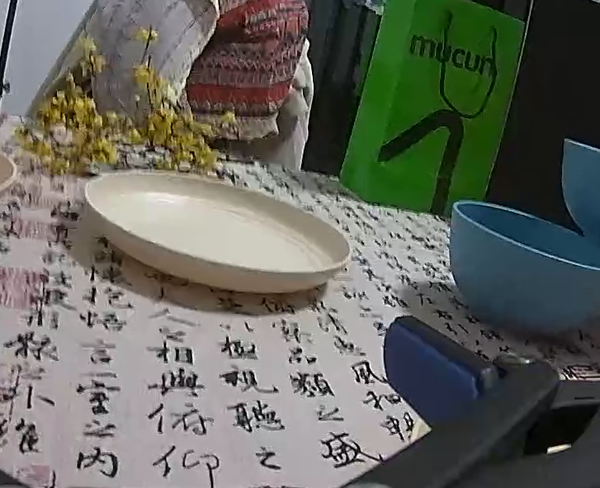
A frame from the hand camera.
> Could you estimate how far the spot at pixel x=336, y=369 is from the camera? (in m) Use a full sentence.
The spot at pixel x=336, y=369 has a depth from the camera of 0.336m.
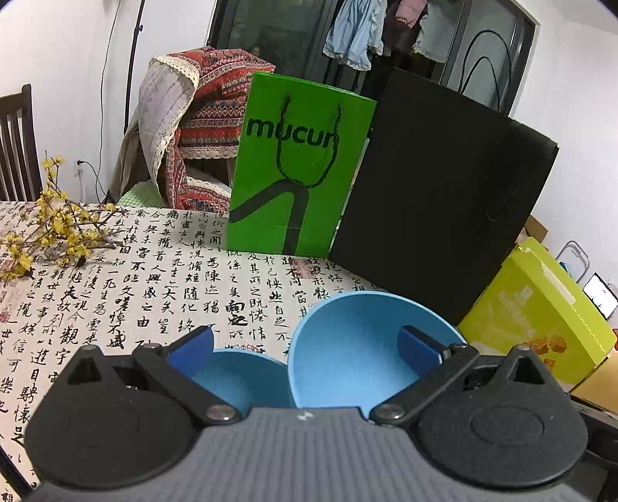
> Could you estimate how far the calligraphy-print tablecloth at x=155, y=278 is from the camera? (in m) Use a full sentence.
The calligraphy-print tablecloth at x=155, y=278 has a depth from the camera of 0.371m.
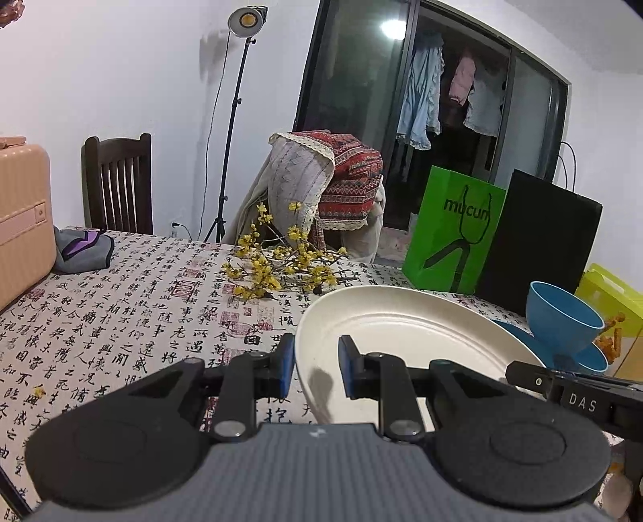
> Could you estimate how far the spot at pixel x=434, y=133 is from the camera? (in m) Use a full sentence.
The spot at pixel x=434, y=133 has a depth from the camera of 2.494m.
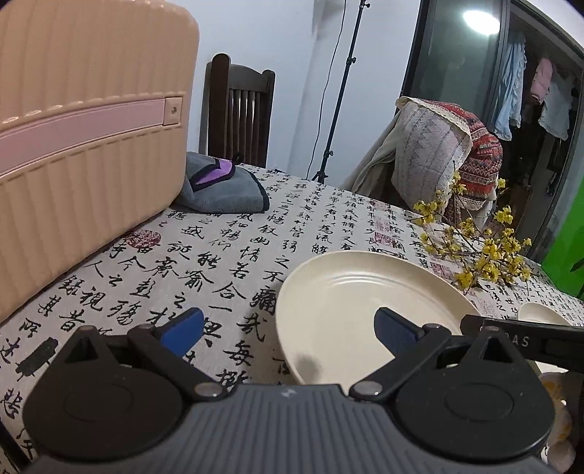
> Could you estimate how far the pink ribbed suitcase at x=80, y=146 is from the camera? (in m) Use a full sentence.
The pink ribbed suitcase at x=80, y=146 has a depth from the camera of 0.149m.
